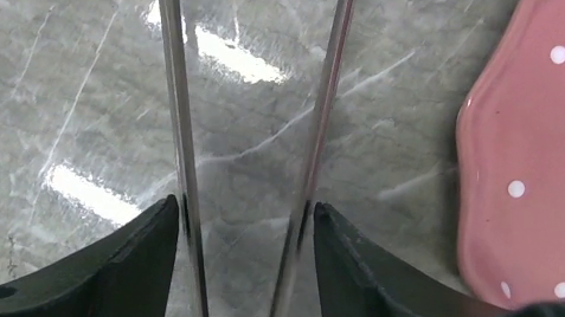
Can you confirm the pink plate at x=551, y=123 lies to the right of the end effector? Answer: yes
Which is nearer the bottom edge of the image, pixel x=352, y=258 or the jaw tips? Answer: pixel x=352, y=258
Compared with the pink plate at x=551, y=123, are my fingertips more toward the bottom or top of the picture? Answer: bottom
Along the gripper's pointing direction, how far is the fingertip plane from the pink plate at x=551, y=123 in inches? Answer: roughly 1.5 inches
